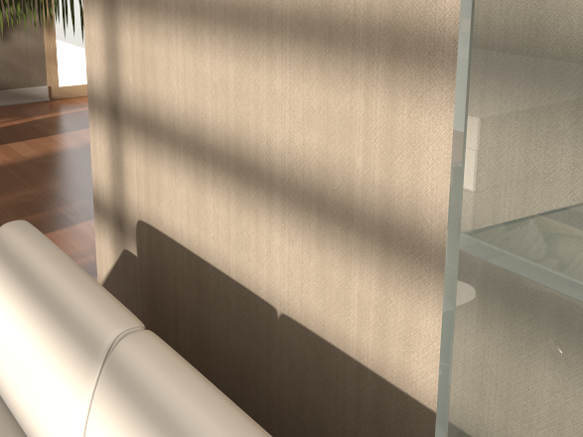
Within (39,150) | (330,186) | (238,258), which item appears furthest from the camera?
(39,150)

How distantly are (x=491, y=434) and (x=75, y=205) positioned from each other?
4.27 meters

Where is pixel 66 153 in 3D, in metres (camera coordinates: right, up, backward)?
(-1.45, 0.42, -5.62)

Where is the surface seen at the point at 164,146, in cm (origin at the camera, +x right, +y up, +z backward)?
(-33, 19, -226)

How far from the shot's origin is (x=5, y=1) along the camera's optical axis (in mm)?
5507

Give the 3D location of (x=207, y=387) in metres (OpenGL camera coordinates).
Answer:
(-0.13, -0.27, -1.40)

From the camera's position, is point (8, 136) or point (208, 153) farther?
point (8, 136)

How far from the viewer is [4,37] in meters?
6.90

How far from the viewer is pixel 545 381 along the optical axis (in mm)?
557

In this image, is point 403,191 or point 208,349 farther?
point 208,349

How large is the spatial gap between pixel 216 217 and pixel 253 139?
28 centimetres

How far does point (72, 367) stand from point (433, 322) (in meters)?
0.68

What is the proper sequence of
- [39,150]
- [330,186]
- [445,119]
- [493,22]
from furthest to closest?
[39,150] > [330,186] > [445,119] > [493,22]

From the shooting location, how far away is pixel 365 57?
1.51m

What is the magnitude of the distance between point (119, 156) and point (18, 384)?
33.0 inches

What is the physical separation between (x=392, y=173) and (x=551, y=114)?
1.01 m

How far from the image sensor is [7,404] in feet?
6.44

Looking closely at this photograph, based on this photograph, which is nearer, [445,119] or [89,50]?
[445,119]

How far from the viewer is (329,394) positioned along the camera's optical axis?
180 cm

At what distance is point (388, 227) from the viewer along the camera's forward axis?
5.06 ft

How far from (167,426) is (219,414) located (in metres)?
0.10

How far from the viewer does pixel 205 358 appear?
2269 millimetres

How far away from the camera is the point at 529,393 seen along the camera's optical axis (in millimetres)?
551
